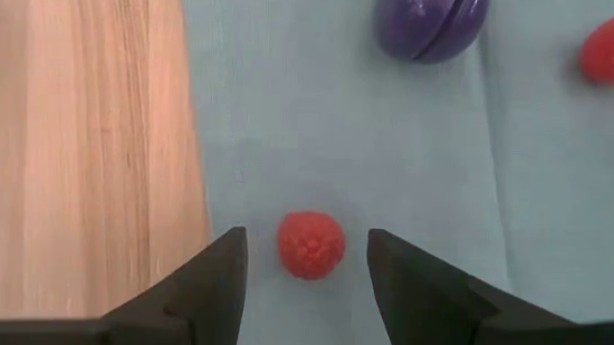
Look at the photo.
With pixel rows counted downward from the top edge, which has the larger row number, the small red raspberry at pixel (309, 243) or the purple eggplant at pixel (430, 21)?
Answer: the small red raspberry
In standard image coordinates, where y grows downward, which of the purple eggplant at pixel (430, 21) or the small red raspberry at pixel (309, 243) has the smaller y value?
Answer: the purple eggplant
With 12 o'clock as straight ahead, which is closer to the direction of the purple eggplant at pixel (430, 21) for a viewer in front of the camera looking back at it: 9 o'clock or 3 o'clock?
Answer: 9 o'clock
If the two vertical halves of the frame changed places, would the purple eggplant at pixel (430, 21) be found to the left of the centre line?
Answer: yes
